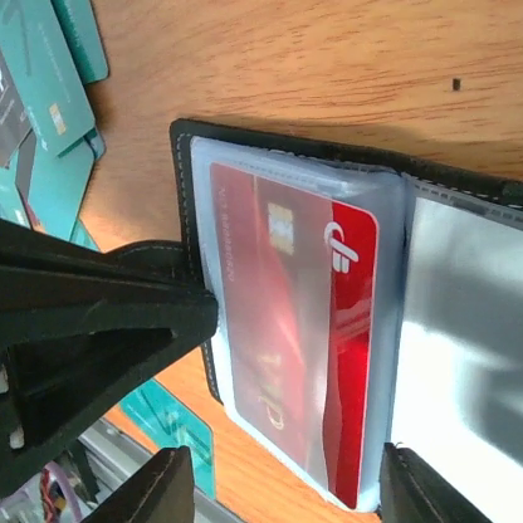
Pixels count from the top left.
If the teal credit card located at x=28, y=32 were picked up and set down at the red credit card located at x=296, y=248, it would have traveled across the image to the right.
toward the red credit card located at x=296, y=248, the camera-relative depth direction for the teal credit card located at x=28, y=32: closer
best vertical move in the frame to get closer to the teal credit card located at x=28, y=32: up
In image terms, the vertical direction the red credit card located at x=296, y=248 must move to reach the teal credit card located at x=28, y=32 is up.
